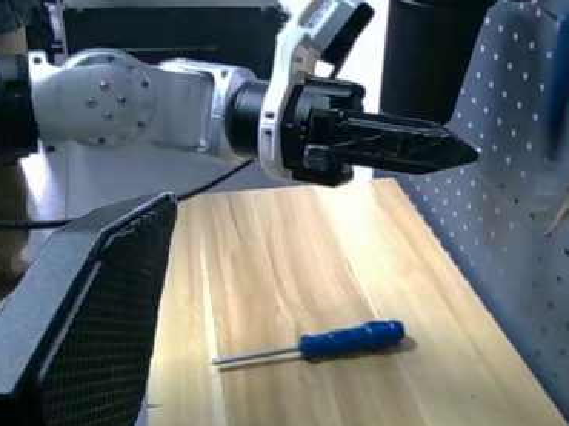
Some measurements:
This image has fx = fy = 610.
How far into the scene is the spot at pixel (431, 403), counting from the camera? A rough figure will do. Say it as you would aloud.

Forty-five centimetres

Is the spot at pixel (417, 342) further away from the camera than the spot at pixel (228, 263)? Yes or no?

No

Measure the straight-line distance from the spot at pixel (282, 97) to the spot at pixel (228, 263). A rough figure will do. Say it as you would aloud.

Twenty-nine centimetres

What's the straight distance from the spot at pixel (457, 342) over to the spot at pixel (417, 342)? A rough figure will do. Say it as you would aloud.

Three centimetres

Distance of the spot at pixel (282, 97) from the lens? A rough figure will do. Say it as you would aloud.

Thirty-five centimetres

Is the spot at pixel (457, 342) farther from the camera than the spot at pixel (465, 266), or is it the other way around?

The spot at pixel (465, 266)

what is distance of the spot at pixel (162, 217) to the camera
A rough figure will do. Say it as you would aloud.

Ten centimetres

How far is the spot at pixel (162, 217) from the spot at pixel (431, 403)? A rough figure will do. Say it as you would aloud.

Thirty-nine centimetres

